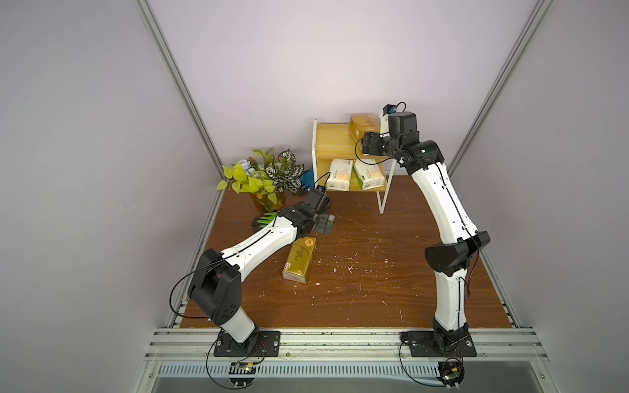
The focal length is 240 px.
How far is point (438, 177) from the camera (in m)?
0.540
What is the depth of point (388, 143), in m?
0.665
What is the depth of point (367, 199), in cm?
113.5
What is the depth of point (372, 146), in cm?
70.9
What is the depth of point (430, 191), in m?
0.538
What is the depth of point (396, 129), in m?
0.593
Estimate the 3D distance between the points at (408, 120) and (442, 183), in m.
0.170
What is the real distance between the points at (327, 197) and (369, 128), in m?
0.279
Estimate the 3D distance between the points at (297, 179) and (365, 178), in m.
0.262
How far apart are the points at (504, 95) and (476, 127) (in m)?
0.152
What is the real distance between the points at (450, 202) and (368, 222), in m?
0.540
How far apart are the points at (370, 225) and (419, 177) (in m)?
0.524
